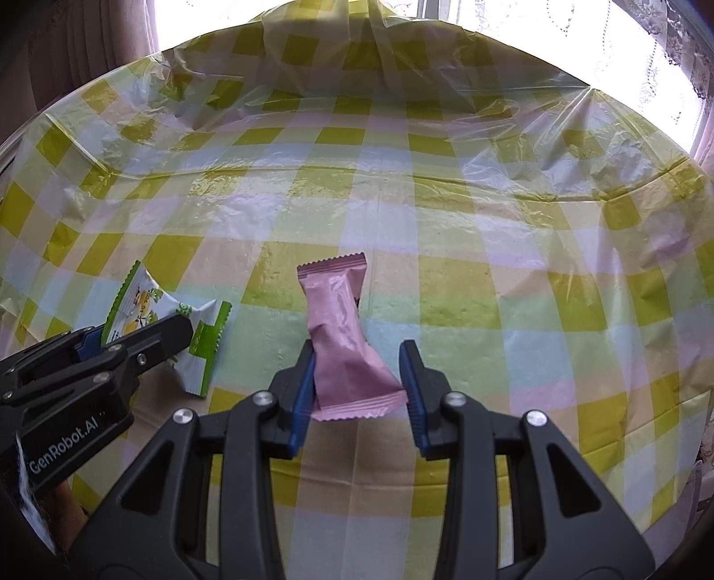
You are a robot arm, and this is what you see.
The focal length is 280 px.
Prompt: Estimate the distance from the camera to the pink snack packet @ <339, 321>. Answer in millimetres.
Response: 111 millimeters

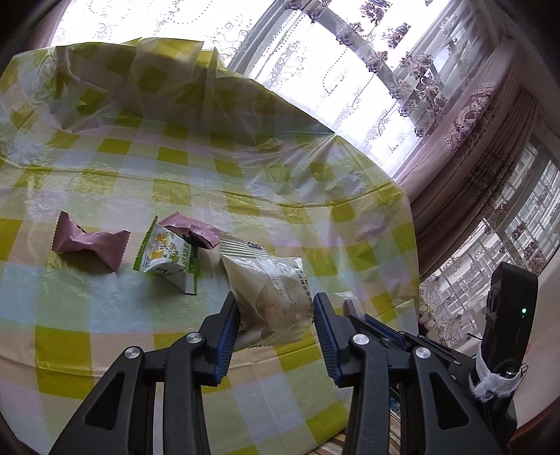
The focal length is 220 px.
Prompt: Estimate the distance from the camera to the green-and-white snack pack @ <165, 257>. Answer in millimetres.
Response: 164 millimeters

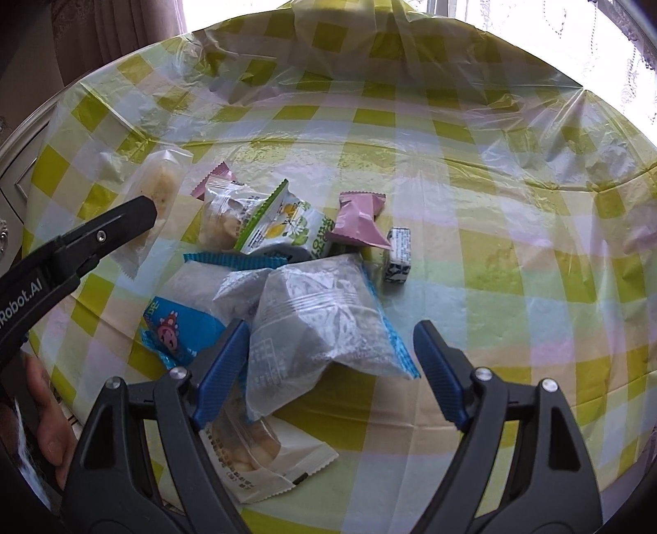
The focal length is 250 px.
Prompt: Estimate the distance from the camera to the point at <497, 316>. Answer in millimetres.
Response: 144 millimeters

